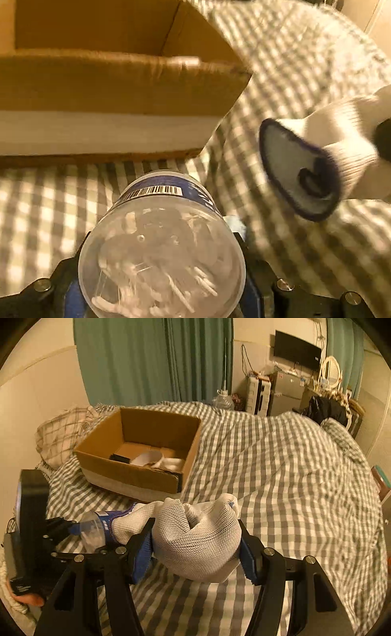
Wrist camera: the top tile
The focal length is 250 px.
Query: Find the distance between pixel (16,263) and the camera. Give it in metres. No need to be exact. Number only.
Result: 0.10
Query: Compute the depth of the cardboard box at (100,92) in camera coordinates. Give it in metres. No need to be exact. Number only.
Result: 0.14
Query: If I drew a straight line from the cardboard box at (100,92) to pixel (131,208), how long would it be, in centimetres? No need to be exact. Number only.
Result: 9
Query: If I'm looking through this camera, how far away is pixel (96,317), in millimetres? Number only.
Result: 111
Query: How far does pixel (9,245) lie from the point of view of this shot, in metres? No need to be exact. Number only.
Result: 0.11
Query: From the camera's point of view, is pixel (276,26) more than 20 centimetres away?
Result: Yes
